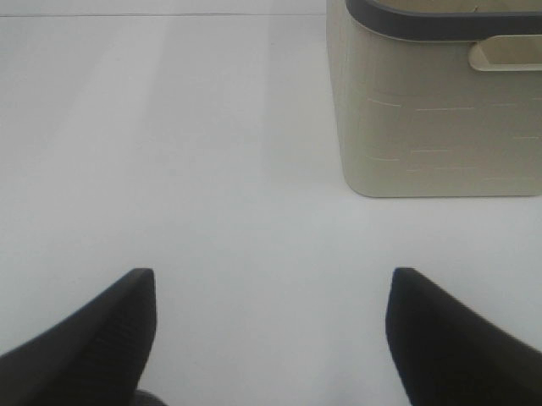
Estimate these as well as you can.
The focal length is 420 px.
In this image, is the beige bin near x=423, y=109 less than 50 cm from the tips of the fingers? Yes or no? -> yes
